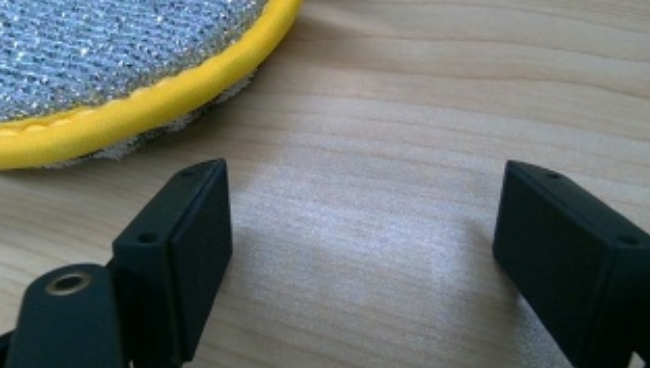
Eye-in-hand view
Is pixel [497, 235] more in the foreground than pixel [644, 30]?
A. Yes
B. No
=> A.
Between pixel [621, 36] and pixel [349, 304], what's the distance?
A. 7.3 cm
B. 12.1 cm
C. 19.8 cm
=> B.
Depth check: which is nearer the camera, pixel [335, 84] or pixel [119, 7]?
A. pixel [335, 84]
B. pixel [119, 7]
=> B.
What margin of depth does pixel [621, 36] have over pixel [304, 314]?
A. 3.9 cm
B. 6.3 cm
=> A.
